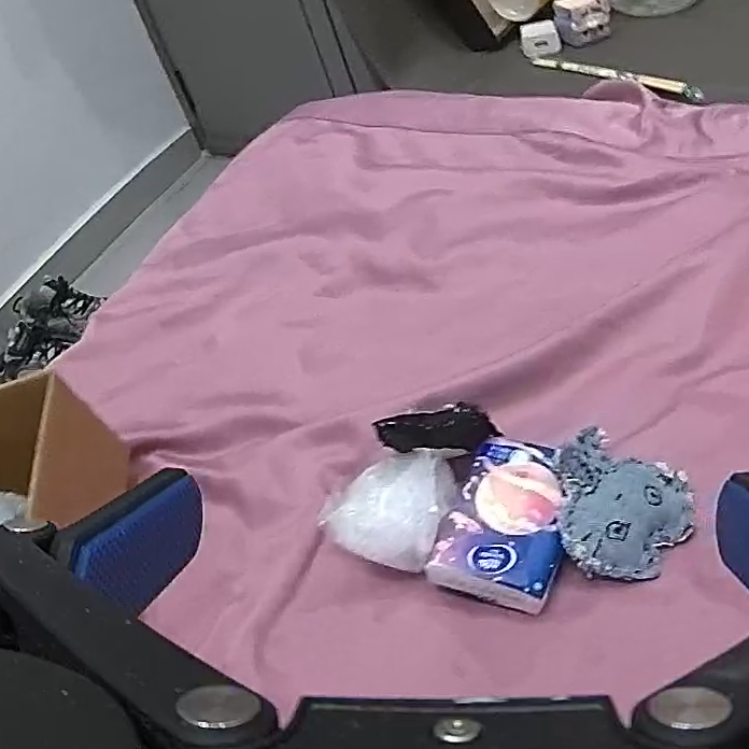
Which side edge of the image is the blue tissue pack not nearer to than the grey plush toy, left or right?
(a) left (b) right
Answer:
b
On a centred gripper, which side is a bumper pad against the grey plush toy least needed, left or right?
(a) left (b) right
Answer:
a
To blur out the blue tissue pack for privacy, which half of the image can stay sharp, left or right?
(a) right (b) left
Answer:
b
